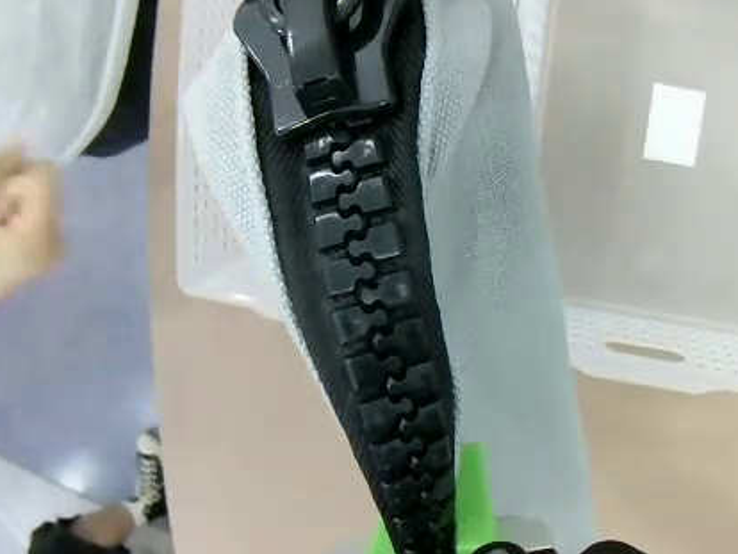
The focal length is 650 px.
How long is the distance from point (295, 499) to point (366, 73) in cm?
52.5

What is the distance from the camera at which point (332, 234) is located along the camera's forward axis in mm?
105

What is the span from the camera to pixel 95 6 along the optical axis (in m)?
0.539

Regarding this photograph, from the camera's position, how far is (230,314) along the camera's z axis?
0.531m

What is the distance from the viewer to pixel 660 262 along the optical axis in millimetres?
411

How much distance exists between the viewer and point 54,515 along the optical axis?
2.159 metres

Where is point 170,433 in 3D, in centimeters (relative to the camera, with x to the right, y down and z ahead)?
(-19.3, 14.8, 59.2)

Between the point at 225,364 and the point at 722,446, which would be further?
the point at 225,364

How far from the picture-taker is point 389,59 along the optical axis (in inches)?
4.15

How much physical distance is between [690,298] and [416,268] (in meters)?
0.371

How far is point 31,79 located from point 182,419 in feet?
1.128

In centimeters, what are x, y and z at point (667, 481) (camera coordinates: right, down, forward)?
(23.3, 16.0, 45.3)

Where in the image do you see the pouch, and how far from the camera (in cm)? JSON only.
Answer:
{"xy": [508, 246], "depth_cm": 14.5}

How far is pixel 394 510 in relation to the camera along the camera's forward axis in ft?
0.374

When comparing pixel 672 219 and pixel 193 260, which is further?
pixel 193 260

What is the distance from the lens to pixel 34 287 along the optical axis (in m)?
1.807

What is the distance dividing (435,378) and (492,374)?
0.156 feet

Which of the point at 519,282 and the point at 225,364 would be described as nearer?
the point at 519,282
